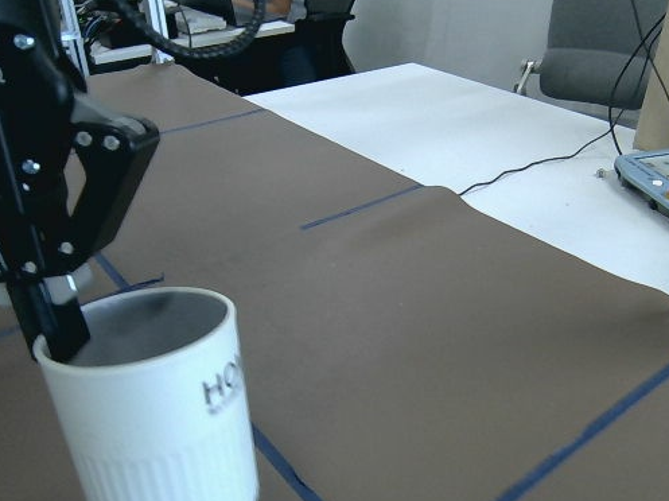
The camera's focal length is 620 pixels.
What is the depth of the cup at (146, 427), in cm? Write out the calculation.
Physical size ≈ 8.6 cm
Edges: (71, 454), (245, 393)
Size in the image = √((245 - 71)² + (454 - 393)²) = 184 px
Distance = focal length · physical size / size in the image = 620 · 8.6 / 184 = 29.0 cm
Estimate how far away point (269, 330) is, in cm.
56.7
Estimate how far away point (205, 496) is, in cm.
31.0
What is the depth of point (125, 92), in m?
1.163
